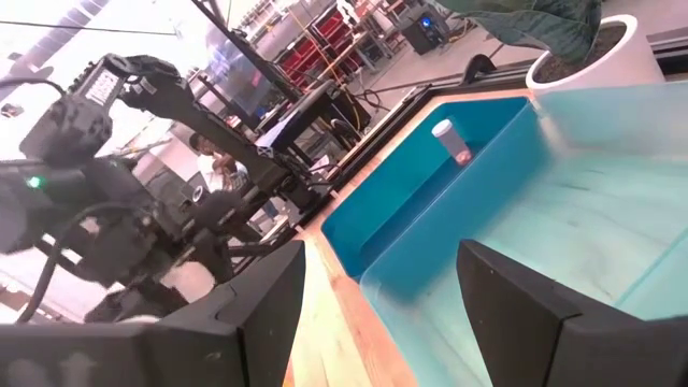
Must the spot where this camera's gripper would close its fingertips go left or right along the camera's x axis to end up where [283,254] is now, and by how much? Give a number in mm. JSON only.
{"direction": "left", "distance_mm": 28}

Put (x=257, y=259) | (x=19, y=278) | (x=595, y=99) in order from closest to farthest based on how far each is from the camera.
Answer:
(x=595, y=99), (x=257, y=259), (x=19, y=278)

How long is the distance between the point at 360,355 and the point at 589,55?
1.184 feet

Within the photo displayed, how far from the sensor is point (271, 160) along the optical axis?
69.9 cm

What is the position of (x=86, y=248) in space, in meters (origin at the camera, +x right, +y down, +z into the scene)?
(-0.231, 0.046, 0.302)

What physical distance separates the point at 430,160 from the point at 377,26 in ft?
13.295

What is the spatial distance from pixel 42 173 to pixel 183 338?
0.334 meters

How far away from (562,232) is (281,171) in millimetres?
539

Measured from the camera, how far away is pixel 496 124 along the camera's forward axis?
422 mm

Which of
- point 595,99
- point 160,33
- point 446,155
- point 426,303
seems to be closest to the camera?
point 595,99

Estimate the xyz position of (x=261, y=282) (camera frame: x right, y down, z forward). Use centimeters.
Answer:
(-1.9, 1.8, 7.5)

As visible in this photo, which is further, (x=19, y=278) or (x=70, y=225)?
(x=19, y=278)

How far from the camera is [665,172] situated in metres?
0.260

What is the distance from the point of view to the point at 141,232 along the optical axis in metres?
0.321

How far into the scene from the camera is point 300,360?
0.422 m

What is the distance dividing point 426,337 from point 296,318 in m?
0.250

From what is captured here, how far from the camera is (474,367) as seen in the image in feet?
0.846

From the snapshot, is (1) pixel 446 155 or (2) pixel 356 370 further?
(1) pixel 446 155

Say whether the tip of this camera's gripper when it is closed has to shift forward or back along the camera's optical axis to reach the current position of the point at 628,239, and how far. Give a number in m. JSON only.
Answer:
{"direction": "forward", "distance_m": 0.136}

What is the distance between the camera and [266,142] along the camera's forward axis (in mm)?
1317

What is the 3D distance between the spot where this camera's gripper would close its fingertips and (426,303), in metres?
0.254

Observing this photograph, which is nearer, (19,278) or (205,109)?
(205,109)

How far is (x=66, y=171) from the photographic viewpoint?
0.305 m

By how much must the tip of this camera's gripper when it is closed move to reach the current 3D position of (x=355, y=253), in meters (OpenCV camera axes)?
(0.000, 0.065, 0.406)

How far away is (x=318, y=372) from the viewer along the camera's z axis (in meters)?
0.381

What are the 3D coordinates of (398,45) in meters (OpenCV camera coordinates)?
(0.606, -1.839, 4.198)

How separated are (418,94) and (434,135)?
1.307 ft
